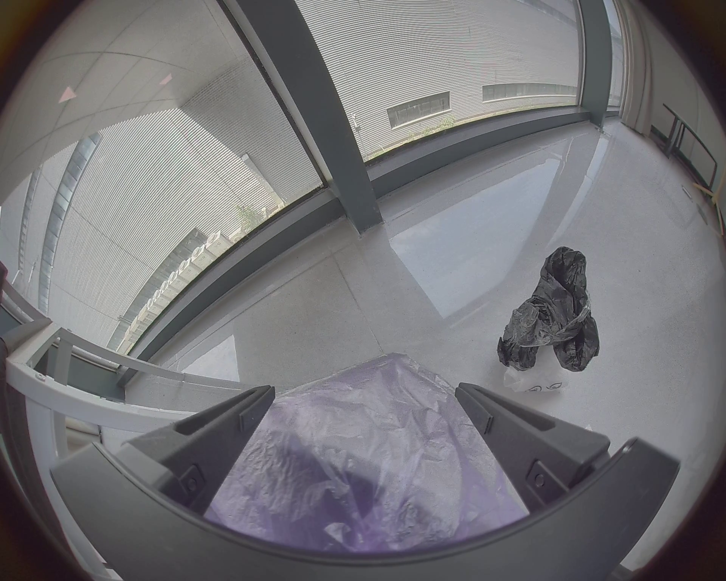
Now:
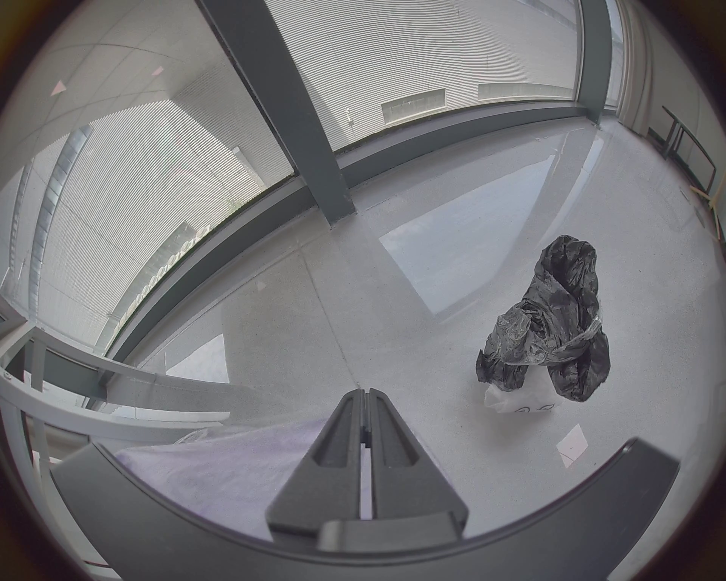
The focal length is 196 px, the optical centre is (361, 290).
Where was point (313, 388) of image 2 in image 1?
[354, 378]
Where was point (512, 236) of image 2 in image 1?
[521, 243]
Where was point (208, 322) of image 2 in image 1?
[242, 324]
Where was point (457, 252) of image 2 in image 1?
[475, 257]
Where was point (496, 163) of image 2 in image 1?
[505, 174]
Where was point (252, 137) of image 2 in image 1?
[285, 151]
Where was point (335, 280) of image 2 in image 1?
[368, 283]
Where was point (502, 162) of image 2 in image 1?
[511, 173]
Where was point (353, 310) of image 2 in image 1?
[387, 309]
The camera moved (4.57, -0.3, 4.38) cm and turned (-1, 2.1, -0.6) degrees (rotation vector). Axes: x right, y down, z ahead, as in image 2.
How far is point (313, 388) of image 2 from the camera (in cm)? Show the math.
In image 1: (354, 378)
Lens distortion: too large to triangulate
Depth ≈ 26.7 cm
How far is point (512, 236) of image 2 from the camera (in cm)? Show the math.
In image 1: (521, 243)
Lens distortion: too large to triangulate
Depth ≈ 27.8 cm
